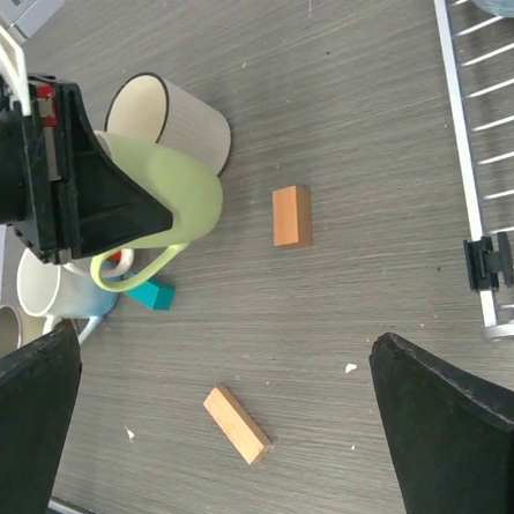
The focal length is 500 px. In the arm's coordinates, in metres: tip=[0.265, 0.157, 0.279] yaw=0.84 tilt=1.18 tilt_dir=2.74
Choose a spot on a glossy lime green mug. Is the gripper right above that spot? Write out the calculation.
Glossy lime green mug: at (166, 172)
Going straight down, the gripper lands at: (462, 364)
Gap right in the image ≈ -0.147 m
Gap up in the image ≈ 0.134 m
Image right, in the arm's axes = (cos(yaw), sin(yaw)) = (cos(0.84), sin(0.84)) = (0.667, 0.745)
Image up, in the arm's axes = (-sin(yaw), cos(yaw)) = (-0.745, 0.667)
Move = gap right · image right + gap up · image up = -0.147 · (0.667, 0.745) + 0.134 · (-0.745, 0.667) = (-0.198, -0.020) m
Goal = tip + move = (0.265, 0.157) + (-0.198, -0.020) = (0.067, 0.137) m
Length of the move = √((-0.198)² + (-0.020)²) = 0.199 m
Lined up (within 0.02 m)? 0.199 ≥ 0.02, so no
